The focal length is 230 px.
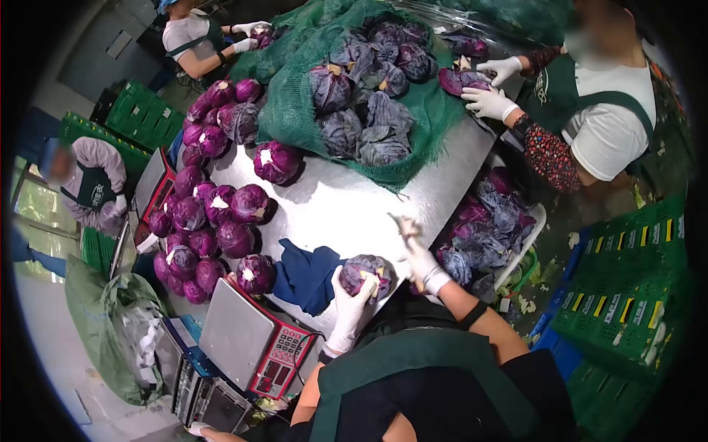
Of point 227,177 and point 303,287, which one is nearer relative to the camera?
point 303,287

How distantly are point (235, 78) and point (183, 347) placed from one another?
1.071 metres

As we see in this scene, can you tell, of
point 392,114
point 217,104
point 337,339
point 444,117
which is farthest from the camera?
point 217,104

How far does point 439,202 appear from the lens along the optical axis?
0.567 m

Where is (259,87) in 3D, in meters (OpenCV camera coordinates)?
(-0.390, -0.527, 0.741)

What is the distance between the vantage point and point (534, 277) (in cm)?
110.1

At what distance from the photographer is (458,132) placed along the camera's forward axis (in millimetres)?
598

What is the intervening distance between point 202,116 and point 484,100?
1026mm

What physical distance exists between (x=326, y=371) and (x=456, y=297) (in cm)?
27.7

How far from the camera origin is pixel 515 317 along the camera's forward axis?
107.9 centimetres

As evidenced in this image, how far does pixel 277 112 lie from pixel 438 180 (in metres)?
0.462

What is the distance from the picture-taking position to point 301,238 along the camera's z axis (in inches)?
24.27

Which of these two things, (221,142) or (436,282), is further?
(221,142)

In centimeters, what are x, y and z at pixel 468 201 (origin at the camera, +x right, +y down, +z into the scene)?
(38.9, -5.8, 72.6)

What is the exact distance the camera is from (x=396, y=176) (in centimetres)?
53.4

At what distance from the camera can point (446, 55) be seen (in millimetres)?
638

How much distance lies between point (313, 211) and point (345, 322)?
0.321m

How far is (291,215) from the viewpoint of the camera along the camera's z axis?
0.639 meters

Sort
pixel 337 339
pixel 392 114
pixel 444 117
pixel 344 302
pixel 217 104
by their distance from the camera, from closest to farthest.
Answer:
pixel 337 339 < pixel 344 302 < pixel 392 114 < pixel 444 117 < pixel 217 104

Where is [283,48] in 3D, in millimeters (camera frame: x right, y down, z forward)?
(-290, -674, 680)

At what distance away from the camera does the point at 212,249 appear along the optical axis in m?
0.628

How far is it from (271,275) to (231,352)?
0.272 meters

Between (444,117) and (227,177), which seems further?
(227,177)
